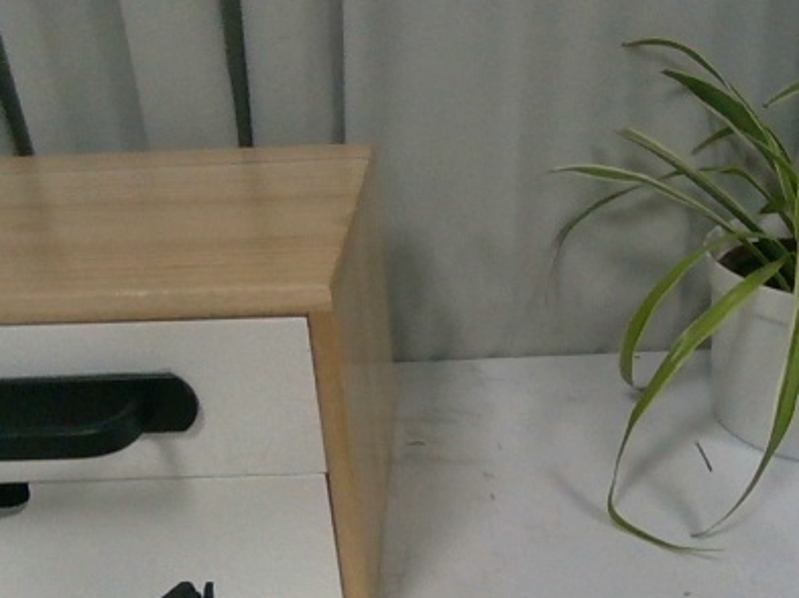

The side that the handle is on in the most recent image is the left.
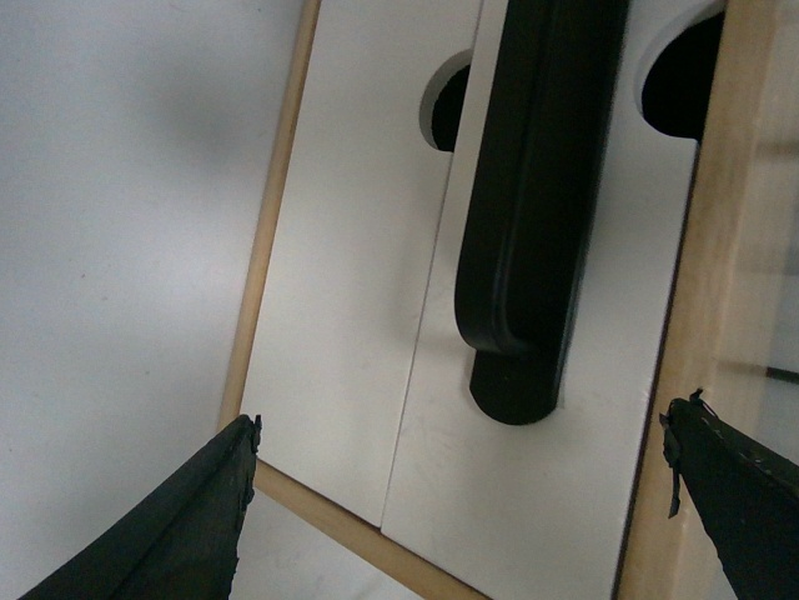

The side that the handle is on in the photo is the right.
